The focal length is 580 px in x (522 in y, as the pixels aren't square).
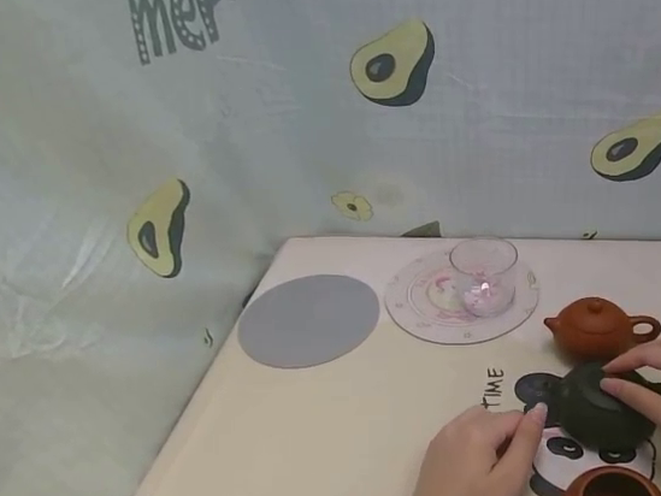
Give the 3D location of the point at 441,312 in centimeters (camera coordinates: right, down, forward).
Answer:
(12.3, 8.1, 63.3)

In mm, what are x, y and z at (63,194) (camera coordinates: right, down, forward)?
(-181, -41, 466)

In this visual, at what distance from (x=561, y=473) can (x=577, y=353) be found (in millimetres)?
128

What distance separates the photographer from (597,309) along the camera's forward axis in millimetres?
512

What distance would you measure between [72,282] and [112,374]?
0.300 ft

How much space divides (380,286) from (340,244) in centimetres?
10.3

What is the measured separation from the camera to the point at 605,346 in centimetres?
50.9

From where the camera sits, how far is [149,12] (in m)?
0.511

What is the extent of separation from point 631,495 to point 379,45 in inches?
20.54

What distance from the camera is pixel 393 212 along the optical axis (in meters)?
0.734

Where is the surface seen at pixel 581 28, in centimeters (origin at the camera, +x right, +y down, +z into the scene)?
(22.9, -22.7, 49.8)

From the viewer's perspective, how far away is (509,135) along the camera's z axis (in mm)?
597

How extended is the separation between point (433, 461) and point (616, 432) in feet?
0.531

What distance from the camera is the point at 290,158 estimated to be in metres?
0.712

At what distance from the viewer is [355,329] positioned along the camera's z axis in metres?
0.641

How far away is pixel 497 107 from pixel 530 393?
12.75 inches

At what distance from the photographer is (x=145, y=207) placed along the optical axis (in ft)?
1.833

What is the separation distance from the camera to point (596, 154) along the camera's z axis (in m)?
0.583
